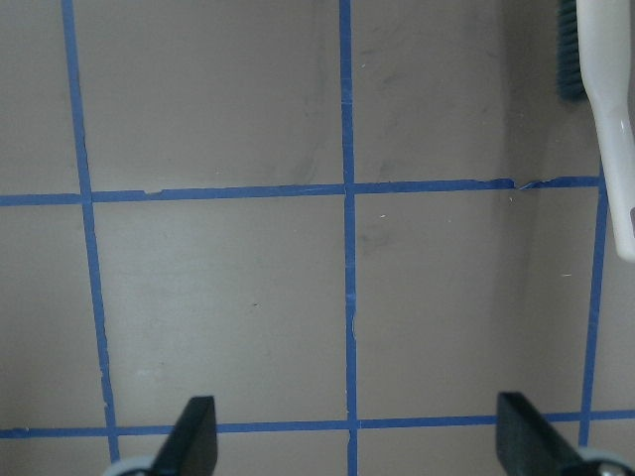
Say the depth of the spot at pixel (534, 391). Reply in plain English.
Answer: That's 464 mm.
Determine the distance from the spot at pixel (273, 420) to the spot at pixel (310, 54). Reply in plain English.
Answer: About 359 mm apart.
Depth to the spot at pixel (273, 420), please. Reply in plain English.
Answer: 468 mm or so.
how far away is the spot at pixel (544, 180) from the camera in this shot
Reply in plain English.
Answer: Approximately 428 mm.
